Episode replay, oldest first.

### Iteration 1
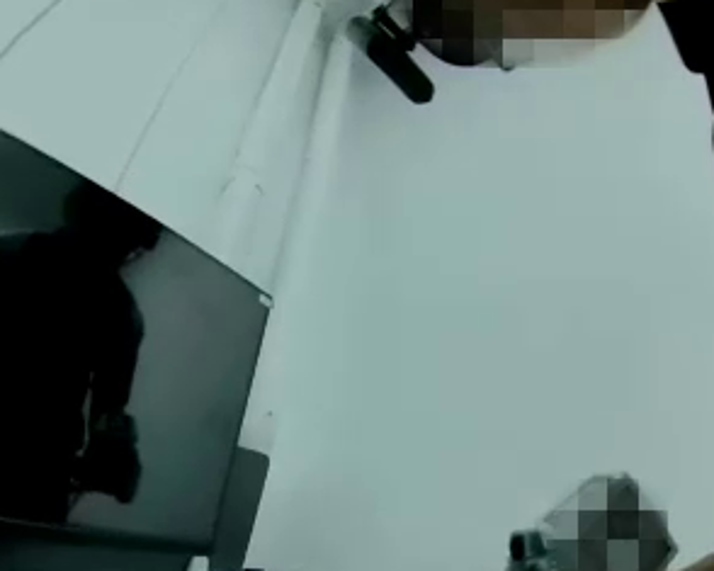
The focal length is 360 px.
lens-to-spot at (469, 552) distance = 648 mm.

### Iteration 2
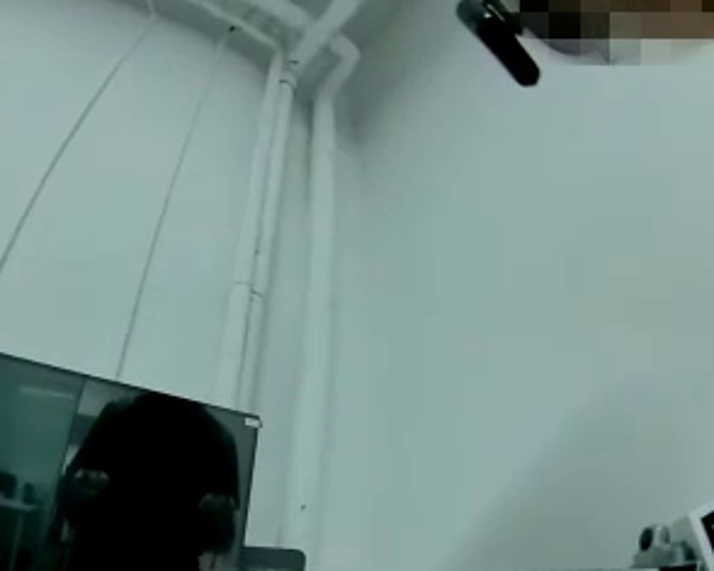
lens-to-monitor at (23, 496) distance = 261 mm.
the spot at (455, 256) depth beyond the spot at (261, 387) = 260 mm.
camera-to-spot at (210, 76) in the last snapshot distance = 1287 mm.
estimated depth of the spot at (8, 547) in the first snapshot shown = 216 mm.
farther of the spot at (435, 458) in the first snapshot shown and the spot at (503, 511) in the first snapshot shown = The spot at (435, 458) in the first snapshot shown.
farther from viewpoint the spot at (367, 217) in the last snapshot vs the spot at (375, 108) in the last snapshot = The spot at (375, 108) in the last snapshot.
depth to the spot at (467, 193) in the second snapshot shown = 1175 mm.
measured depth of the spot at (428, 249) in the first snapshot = 1127 mm.
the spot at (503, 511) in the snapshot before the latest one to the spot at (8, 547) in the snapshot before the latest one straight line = 869 mm.
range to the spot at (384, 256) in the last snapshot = 1318 mm.
